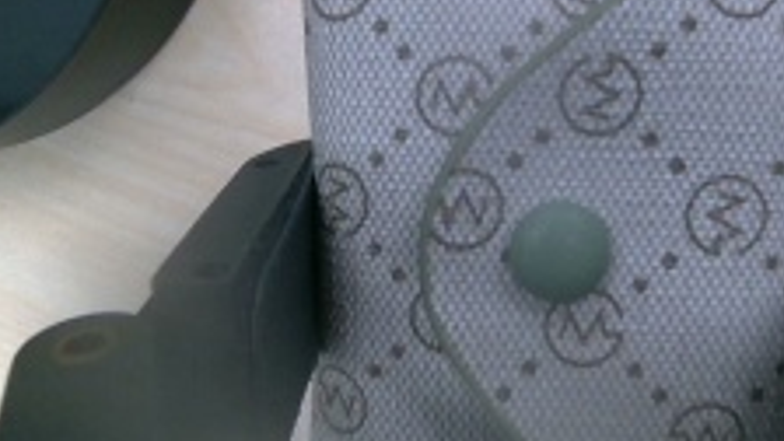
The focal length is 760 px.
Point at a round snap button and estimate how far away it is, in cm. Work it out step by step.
Pixel: (558, 250)
Edge pixels: (537, 296), (581, 208)
Size in pixels = √((581 - 537)² + (296 - 208)²) = 98 px
Real size ≈ 1.0 cm
Depth = focal length × real size / size in pixels = 760 × 1.0 / 98 = 7.8 cm
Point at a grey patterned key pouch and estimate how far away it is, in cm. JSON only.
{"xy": [568, 15], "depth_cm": 7.5}
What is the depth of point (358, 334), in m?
0.083
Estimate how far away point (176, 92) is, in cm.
16.5
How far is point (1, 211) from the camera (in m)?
0.172
